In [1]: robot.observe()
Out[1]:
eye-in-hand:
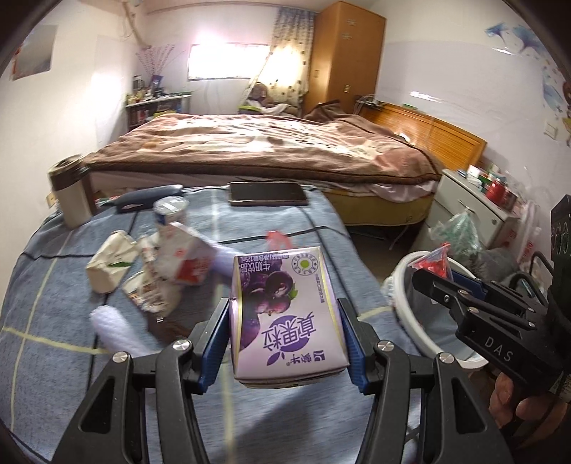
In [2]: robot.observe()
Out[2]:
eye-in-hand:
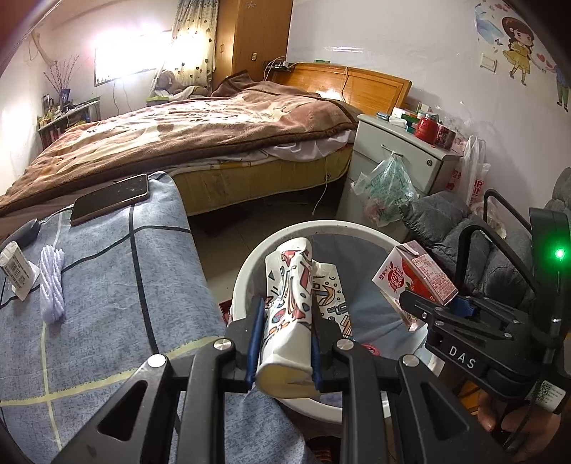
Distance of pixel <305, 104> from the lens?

Close to 36.7 inches.

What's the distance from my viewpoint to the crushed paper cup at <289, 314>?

The crushed paper cup at <289, 314> sits about 3.5 inches away.

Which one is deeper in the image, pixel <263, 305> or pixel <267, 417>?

Pixel <267, 417> is further away.

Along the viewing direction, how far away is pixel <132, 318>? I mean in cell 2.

Estimated at 6.4 inches.

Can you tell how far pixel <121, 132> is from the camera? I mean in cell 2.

I'd estimate 31.8 inches.

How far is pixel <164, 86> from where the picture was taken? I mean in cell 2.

Depth: 65.9 inches.

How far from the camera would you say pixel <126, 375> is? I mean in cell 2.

Somewhere near 5.0 inches.

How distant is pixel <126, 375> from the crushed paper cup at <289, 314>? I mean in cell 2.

About 6.3 inches, straight-line.

